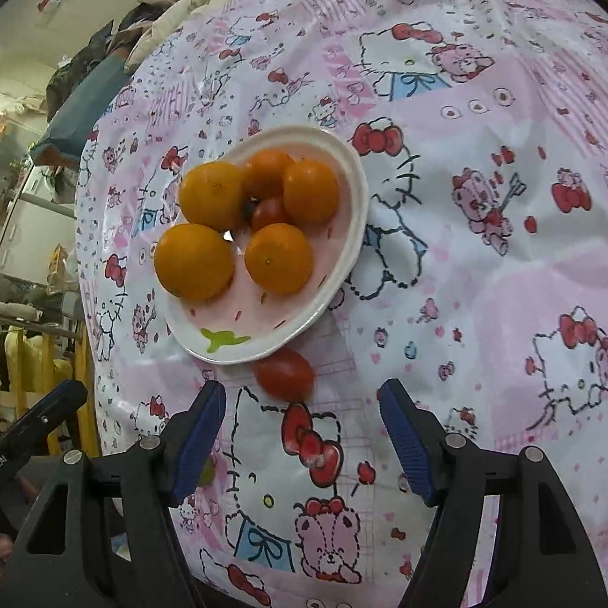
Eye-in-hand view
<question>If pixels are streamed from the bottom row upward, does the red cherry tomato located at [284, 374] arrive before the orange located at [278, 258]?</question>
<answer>Yes</answer>
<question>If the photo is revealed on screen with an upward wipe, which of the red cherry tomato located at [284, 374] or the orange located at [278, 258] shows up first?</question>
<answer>The red cherry tomato</answer>
